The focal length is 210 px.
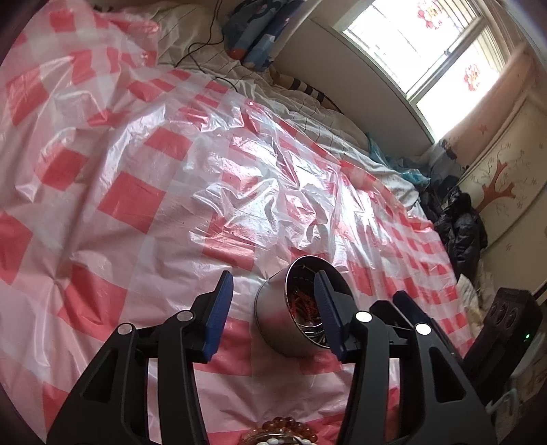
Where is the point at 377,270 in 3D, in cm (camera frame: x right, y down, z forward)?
(19.9, 9.0, 35.3)

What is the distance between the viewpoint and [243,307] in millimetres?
185

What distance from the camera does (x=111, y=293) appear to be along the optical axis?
0.12 m

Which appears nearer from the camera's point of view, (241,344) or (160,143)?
(241,344)

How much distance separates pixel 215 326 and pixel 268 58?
931 millimetres

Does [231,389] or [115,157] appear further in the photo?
[115,157]

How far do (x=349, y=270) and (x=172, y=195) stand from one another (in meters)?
0.26

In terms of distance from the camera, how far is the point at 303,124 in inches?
25.68

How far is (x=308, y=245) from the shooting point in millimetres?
295

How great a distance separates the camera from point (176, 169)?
224mm

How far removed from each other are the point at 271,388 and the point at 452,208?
3.660 ft

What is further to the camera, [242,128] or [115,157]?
[242,128]

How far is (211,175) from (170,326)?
217 millimetres

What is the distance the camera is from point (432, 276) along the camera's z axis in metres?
0.54

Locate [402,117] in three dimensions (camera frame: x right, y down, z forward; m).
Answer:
(0.782, -0.628, 0.970)

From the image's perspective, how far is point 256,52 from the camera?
1.987ft

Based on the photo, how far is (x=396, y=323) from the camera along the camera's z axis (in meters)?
0.11
